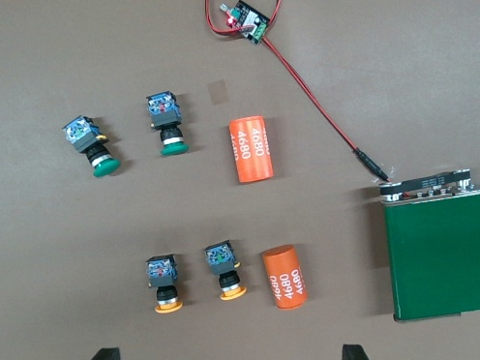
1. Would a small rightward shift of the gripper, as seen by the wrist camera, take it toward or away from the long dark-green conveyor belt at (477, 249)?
toward
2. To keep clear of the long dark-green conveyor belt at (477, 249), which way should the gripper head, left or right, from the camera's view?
left
